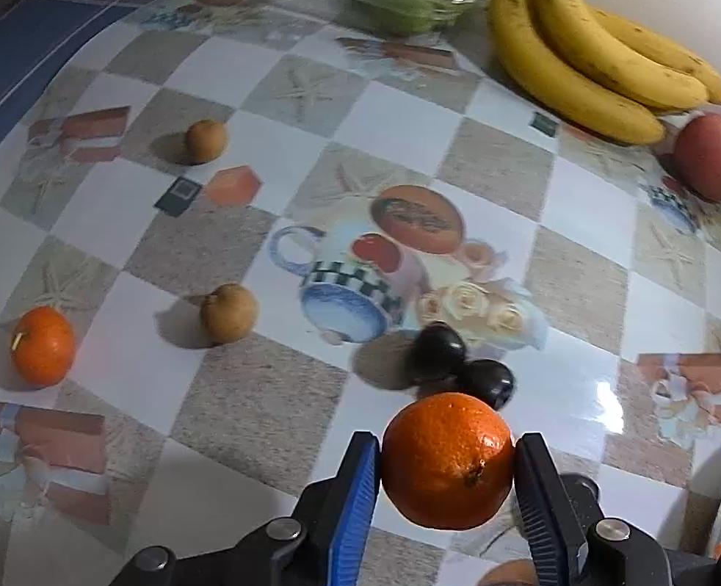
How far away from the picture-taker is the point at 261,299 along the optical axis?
0.711 ft

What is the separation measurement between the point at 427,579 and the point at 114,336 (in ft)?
0.610

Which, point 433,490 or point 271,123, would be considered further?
point 271,123

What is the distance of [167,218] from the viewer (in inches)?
9.11

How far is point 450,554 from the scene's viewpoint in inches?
6.75

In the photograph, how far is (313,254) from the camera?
8.99 inches

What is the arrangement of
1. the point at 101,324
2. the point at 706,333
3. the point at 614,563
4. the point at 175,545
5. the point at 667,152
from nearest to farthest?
the point at 614,563 → the point at 175,545 → the point at 101,324 → the point at 706,333 → the point at 667,152

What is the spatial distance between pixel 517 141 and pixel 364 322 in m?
0.165

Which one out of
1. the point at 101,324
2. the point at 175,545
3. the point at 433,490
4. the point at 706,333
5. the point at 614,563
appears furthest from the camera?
the point at 706,333

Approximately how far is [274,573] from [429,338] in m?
0.134

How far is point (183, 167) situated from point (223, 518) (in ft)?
0.621

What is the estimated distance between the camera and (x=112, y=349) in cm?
19.9

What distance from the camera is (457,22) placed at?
34.1cm

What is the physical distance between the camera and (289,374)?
0.203m

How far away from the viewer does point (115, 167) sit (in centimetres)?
24.4

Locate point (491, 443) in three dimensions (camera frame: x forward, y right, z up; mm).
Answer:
(109, 33, -39)

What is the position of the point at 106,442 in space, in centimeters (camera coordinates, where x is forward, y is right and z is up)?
(18.0, -12.3, -6.6)

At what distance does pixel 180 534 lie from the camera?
0.544 ft

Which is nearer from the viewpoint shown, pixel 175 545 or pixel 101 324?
pixel 175 545

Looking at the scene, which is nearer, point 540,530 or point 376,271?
point 540,530

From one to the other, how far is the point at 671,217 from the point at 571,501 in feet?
0.902

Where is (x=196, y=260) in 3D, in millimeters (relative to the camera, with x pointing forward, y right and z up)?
(223, -85, 18)

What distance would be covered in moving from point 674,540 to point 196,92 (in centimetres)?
40.3
